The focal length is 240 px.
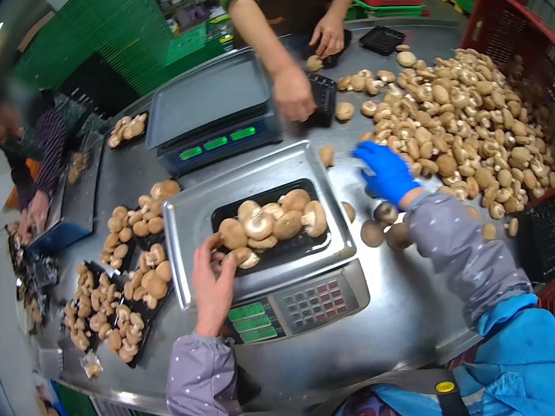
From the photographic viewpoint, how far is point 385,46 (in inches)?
24.55

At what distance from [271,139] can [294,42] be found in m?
0.424

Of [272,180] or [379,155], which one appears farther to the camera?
[272,180]

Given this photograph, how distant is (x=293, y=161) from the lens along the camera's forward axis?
44.5 cm

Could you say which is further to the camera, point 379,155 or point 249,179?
point 249,179

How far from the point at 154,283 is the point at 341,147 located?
0.554 m

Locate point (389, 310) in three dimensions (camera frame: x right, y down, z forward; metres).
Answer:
(0.231, 0.212, 0.414)

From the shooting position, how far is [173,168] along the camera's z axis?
59.2 cm

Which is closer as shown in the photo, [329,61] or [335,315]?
[335,315]

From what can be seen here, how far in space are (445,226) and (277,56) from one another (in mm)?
445

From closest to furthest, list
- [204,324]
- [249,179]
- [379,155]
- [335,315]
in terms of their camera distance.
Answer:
[204,324]
[379,155]
[335,315]
[249,179]

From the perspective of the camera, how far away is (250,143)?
0.574 metres

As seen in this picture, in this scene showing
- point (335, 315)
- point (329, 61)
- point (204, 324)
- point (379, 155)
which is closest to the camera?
point (204, 324)

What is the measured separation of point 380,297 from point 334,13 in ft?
2.545

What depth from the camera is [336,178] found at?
0.523 meters

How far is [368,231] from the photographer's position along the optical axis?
1.479ft

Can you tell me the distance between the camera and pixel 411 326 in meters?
0.401

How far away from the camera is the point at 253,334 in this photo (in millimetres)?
412

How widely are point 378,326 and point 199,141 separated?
1.931 ft

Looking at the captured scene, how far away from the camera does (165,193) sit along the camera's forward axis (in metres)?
0.551

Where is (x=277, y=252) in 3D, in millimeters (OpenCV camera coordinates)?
(0, 75, 390)

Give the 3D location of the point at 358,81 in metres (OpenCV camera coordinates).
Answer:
(0.225, -0.362, 0.568)

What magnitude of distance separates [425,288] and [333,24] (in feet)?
2.410
